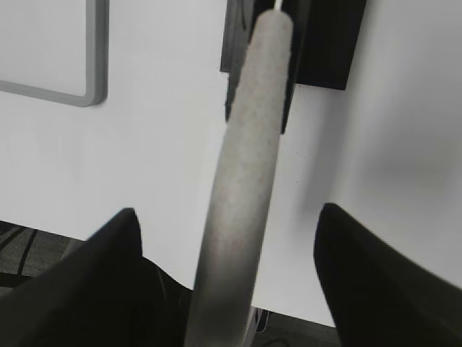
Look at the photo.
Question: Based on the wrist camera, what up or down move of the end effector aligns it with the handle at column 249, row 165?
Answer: The handle at column 249, row 165 is 0.033 meters up.

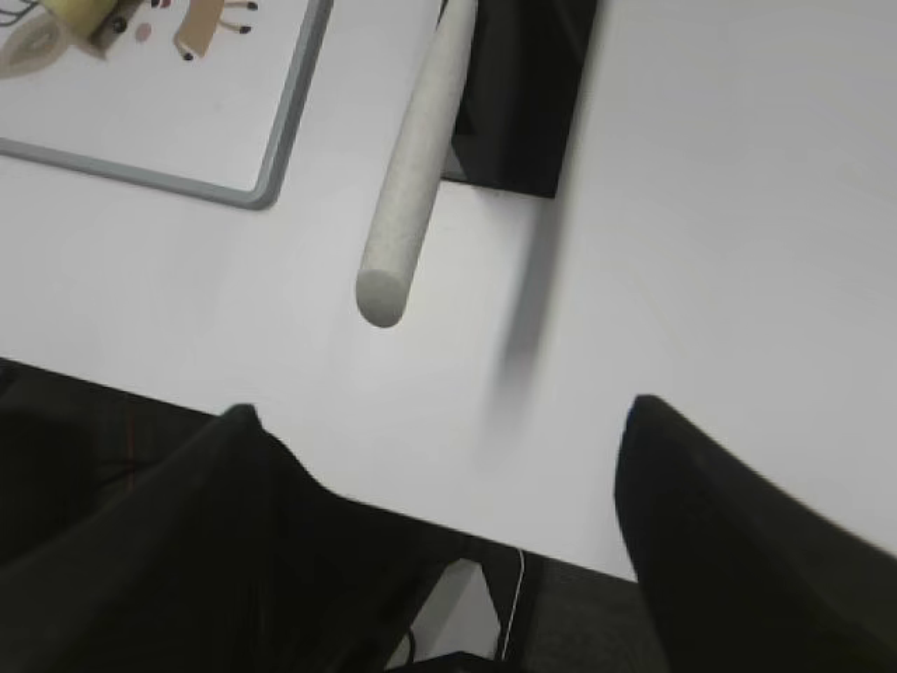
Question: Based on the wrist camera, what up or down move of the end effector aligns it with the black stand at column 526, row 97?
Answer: The black stand at column 526, row 97 is 0.022 meters up.

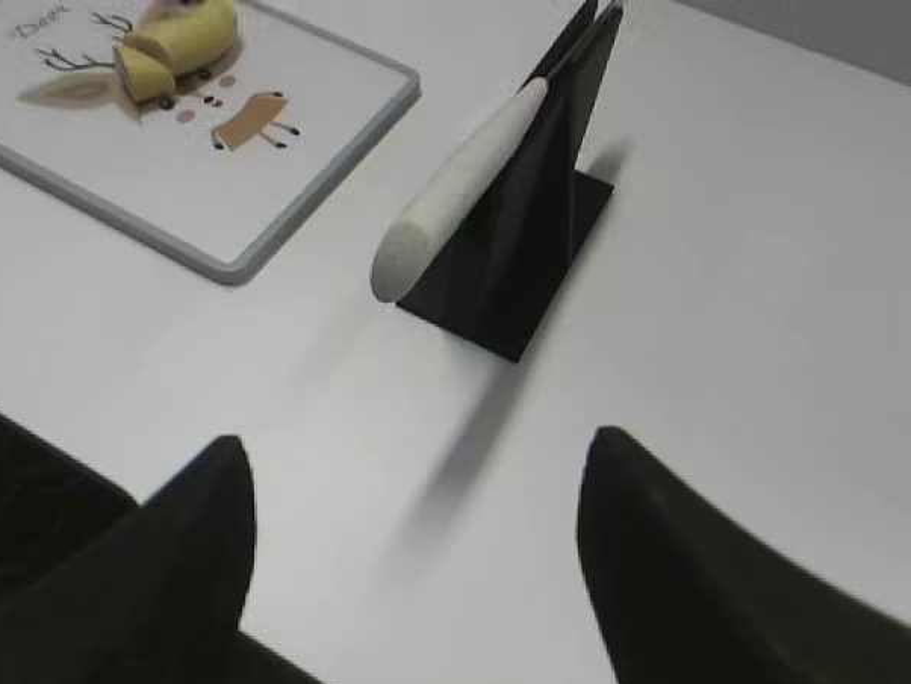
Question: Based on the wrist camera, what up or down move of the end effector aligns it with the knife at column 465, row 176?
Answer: The knife at column 465, row 176 is 0.012 meters up.

